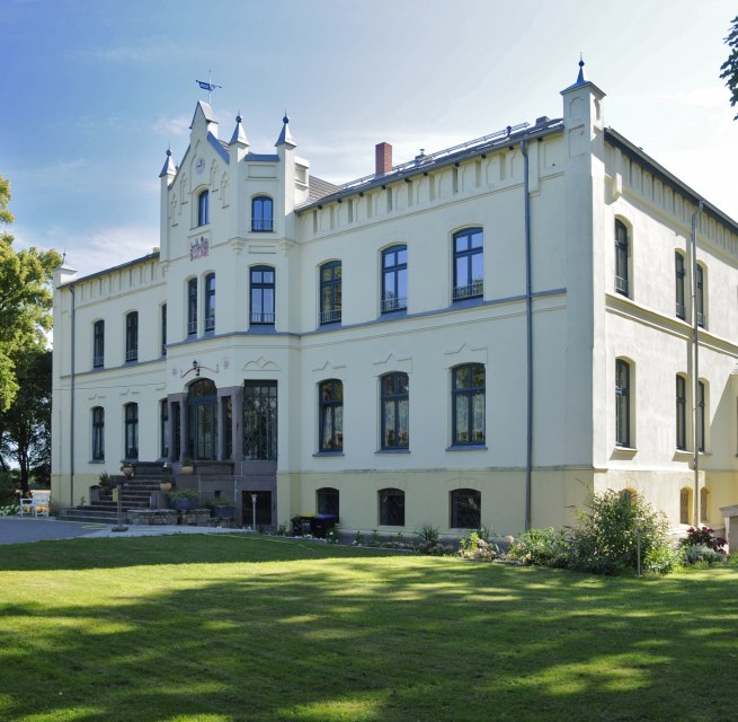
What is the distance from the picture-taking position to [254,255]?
26.2m

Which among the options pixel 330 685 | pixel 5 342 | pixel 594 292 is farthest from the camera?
pixel 5 342

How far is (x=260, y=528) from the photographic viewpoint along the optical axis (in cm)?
2470

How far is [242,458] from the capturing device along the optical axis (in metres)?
25.7

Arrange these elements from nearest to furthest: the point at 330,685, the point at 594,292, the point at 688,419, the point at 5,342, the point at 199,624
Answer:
the point at 330,685 < the point at 199,624 < the point at 594,292 < the point at 688,419 < the point at 5,342

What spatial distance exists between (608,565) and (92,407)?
79.3 feet

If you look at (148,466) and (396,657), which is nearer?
(396,657)

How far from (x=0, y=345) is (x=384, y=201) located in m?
20.5

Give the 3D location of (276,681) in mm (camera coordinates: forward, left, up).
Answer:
(7570, 787, -2730)

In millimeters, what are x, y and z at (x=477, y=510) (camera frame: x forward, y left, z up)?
(21469, -2612, -3606)

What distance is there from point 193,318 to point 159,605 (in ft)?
60.1

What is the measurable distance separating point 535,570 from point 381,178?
488 inches

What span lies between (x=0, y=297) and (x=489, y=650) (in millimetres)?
33240

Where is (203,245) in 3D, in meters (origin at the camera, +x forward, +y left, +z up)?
(27.47, 5.12, 3.57)

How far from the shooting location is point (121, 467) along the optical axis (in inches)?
1220

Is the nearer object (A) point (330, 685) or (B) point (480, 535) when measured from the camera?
(A) point (330, 685)

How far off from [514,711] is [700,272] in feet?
72.0

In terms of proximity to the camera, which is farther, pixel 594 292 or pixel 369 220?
pixel 369 220

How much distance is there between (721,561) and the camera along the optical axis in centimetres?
1870

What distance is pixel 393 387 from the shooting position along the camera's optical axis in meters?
23.8

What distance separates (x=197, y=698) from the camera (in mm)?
7059

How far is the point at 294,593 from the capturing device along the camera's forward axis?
12.1 meters

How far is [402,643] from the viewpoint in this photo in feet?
29.6
